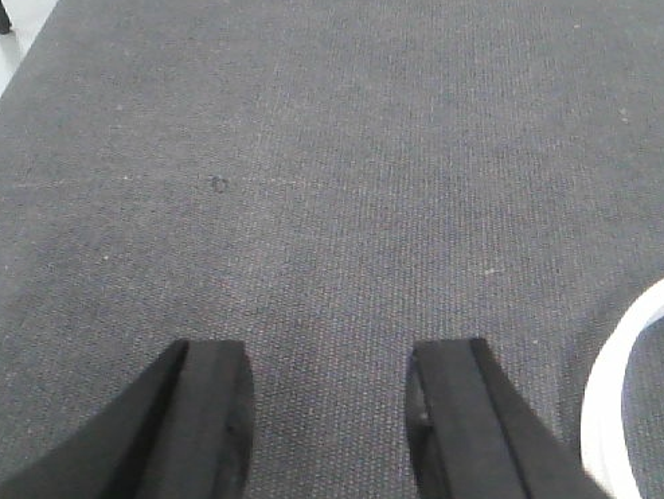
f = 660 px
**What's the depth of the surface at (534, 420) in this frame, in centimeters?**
Its depth is about 8.6 cm.

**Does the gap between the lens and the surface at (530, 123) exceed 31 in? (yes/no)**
No

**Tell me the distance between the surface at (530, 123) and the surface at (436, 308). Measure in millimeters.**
That's roughly 128 mm.

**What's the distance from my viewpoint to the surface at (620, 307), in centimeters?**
Looks like 29.0 cm.

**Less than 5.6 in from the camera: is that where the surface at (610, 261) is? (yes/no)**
No

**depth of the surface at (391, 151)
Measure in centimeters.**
About 33.8 cm.

